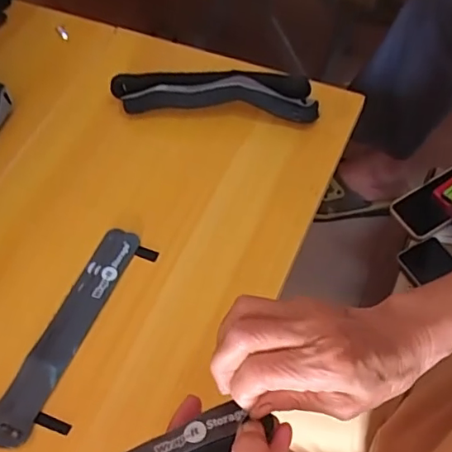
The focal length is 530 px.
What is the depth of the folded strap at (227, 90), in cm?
52.9
